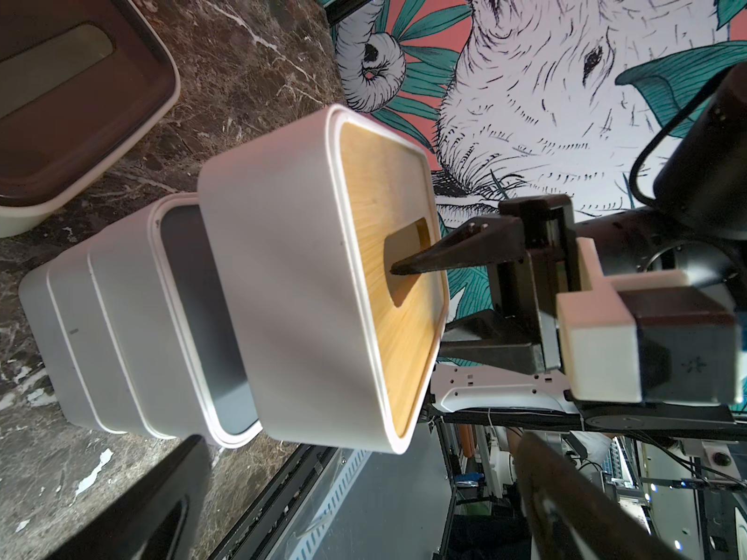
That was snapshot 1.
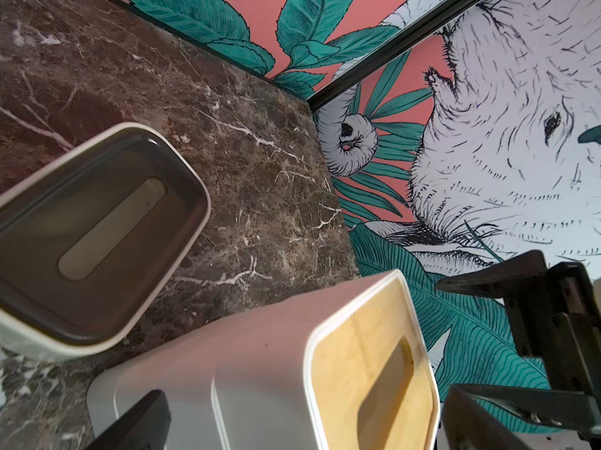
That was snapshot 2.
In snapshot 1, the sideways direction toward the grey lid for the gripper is left.
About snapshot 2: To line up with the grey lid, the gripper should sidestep left.
